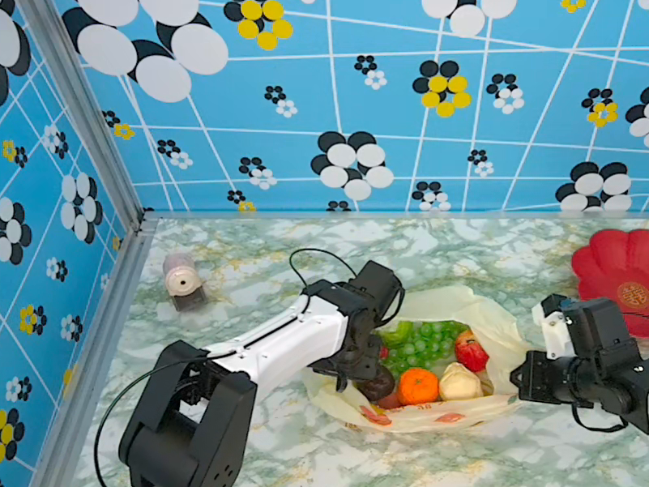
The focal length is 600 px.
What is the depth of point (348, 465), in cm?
89.9
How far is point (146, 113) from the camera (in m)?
1.075
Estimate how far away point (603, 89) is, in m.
1.052
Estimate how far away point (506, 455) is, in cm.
91.0
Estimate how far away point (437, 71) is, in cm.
103.2
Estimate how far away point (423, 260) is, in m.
1.159
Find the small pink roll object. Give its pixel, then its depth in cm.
(182, 275), 102.9 cm
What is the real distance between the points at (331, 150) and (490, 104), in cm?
31.0
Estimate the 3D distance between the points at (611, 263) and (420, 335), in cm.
42.1
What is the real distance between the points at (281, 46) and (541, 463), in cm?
78.2
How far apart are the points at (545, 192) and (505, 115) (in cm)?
22.2
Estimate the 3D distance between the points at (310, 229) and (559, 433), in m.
0.603
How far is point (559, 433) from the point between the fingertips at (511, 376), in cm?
13.3
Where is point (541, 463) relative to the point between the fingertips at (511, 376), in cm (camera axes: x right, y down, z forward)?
4.8, 13.3, 1.2
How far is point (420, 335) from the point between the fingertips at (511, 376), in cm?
17.1
